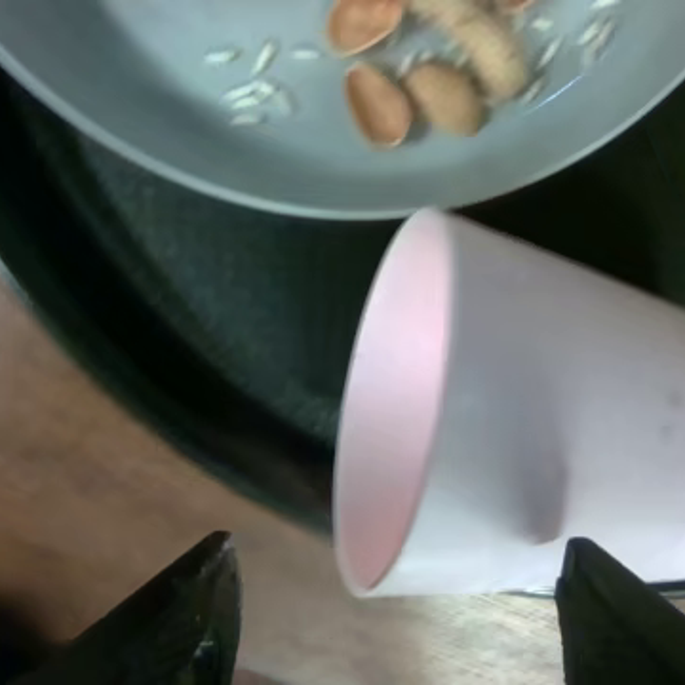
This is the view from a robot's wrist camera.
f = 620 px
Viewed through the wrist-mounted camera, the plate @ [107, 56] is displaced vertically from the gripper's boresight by 7.2 cm up.
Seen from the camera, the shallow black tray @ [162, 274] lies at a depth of 15.7 cm.
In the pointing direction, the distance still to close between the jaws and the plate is 7.4 cm.
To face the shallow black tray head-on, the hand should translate 6.0 cm to the left and 2.1 cm up.
